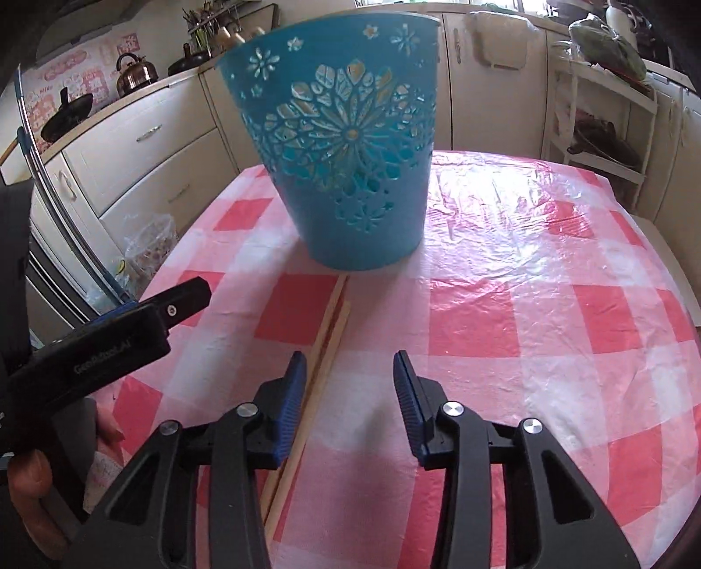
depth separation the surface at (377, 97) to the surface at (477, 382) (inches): 1.1
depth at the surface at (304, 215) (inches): 6.3
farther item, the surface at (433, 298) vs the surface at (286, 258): surface at (286, 258)
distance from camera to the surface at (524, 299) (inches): 5.9
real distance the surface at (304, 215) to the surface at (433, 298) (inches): 3.8
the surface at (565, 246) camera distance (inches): 6.6
